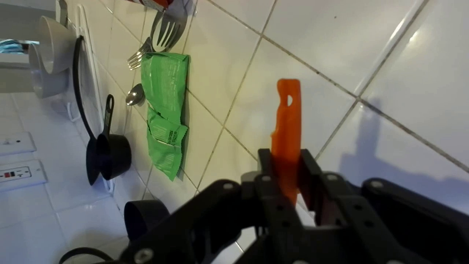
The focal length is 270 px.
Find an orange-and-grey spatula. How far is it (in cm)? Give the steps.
Location: (288, 134)
Edges: (271, 141), (300, 142)
Span in pixels = √((300 − 271)² + (142 − 141)²) = 29 px
Real span ≈ 1.7 cm
Depth = focal length × real span ÷ span in pixels = 270 × 1.7 ÷ 29 = 15.8 cm
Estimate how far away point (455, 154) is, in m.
0.171
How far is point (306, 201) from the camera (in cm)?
14.8
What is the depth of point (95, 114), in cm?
62.1
